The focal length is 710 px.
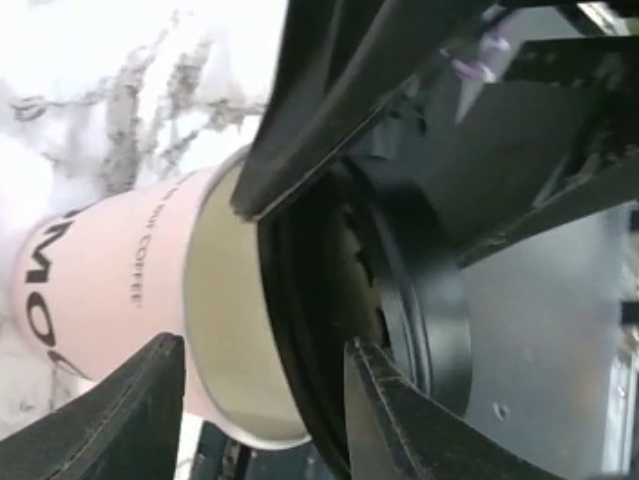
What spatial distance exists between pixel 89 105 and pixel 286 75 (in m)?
0.147

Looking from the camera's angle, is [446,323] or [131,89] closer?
[446,323]

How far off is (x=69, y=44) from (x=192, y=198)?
5.12 inches

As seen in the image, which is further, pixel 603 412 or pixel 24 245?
pixel 603 412

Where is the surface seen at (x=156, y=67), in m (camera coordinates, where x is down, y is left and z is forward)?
(-0.075, 0.071, 0.310)

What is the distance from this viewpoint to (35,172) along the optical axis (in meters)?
0.262

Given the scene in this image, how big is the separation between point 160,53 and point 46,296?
0.130 m

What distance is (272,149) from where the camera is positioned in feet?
0.510

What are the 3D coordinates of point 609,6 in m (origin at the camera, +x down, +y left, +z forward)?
(-0.051, -0.063, 0.157)

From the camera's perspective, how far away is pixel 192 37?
32.7 cm

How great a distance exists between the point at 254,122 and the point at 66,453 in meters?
0.286

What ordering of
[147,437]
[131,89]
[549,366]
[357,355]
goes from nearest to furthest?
[147,437] → [357,355] → [131,89] → [549,366]

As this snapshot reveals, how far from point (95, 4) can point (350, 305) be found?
19.9 cm

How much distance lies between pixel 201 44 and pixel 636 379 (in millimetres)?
680

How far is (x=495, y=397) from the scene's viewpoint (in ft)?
1.775

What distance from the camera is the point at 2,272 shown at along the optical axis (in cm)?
25.0

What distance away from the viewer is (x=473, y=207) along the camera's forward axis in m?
0.167

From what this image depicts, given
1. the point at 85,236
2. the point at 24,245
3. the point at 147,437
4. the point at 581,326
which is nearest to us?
the point at 147,437

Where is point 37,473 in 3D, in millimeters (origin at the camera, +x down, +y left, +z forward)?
(26, 31, 76)

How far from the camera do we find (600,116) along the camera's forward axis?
149 millimetres

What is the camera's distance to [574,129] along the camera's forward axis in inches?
6.02

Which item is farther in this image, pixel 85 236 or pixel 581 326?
pixel 581 326

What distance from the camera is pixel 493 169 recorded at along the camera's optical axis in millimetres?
168
